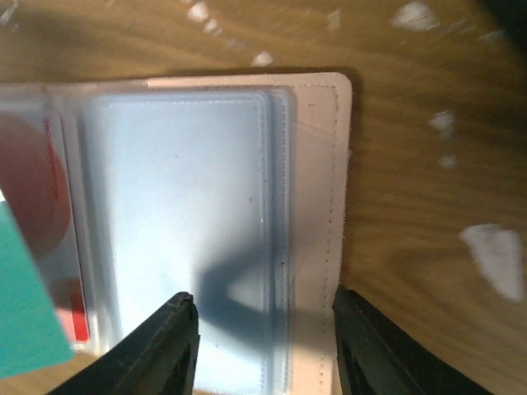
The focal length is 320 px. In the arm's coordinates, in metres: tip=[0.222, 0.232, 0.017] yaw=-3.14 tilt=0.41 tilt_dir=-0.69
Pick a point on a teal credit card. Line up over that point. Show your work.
Teal credit card: pixel (34, 341)
Spot straight below the gripper: (272, 299)
Gap right in the picture ≈ -0.068 m
Gap up in the picture ≈ -0.011 m
Picture right, in the arm's axes = (cos(yaw), sin(yaw)) = (cos(-3.14), sin(-3.14)) = (-1.000, -0.002)
Picture up, in the arm's axes = (-sin(yaw), cos(yaw)) = (0.002, -1.000)
Move = gap right × picture right + gap up × picture up = -0.068 × (-1.000, -0.002) + (-0.011) × (0.002, -1.000) = (0.068, 0.011) m
Target = tip + move = (0.222, 0.232) + (0.068, 0.011) = (0.290, 0.243) m
Length of the move = √(0.068² + 0.011²) = 0.069 m
Lined up before the move (within 0.02 m)? 0.069 ≥ 0.02, so no
